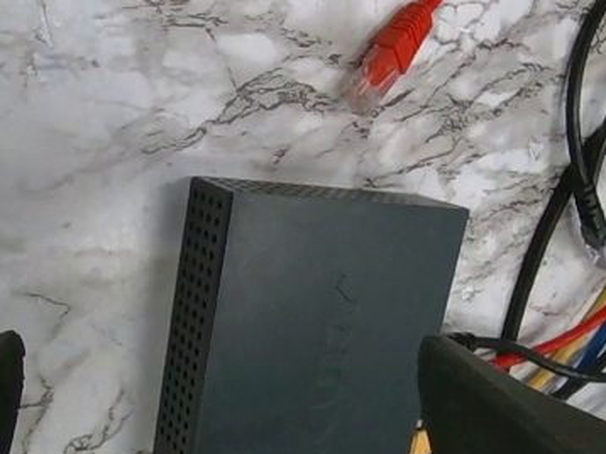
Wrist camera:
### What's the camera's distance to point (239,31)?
20.1 centimeters

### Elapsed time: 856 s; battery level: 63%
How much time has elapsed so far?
856 s

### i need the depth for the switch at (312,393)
22.1 centimeters

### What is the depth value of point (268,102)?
21.3 centimeters

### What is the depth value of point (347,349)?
22.6 centimeters

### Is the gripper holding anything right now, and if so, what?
It doesn't appear to be holding anything.

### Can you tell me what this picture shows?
A dark box with perforated sides sits on a white and grey marble-patterned surface, with a red cable connector above it and several coloured cables to the right.

